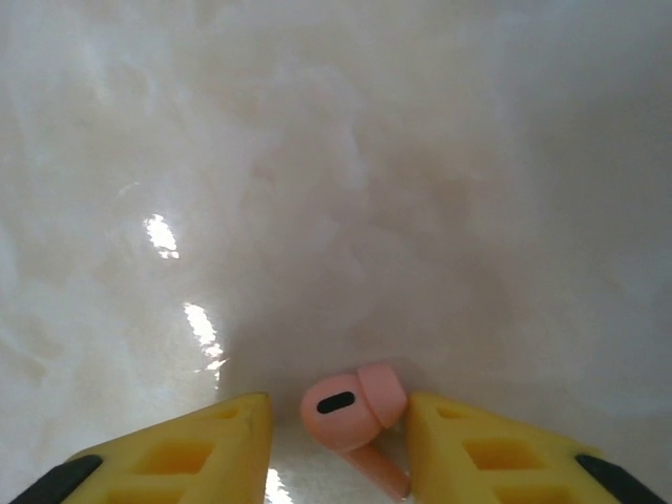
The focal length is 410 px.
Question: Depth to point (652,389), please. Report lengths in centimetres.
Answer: about 8.8 centimetres

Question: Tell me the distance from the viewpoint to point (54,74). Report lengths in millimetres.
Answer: about 92 millimetres

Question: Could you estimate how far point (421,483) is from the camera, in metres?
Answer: about 0.081 metres

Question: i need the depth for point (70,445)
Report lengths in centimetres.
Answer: about 10.0 centimetres

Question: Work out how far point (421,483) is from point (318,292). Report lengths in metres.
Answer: about 0.044 metres

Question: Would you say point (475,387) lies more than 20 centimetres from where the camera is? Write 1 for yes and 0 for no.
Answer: 0

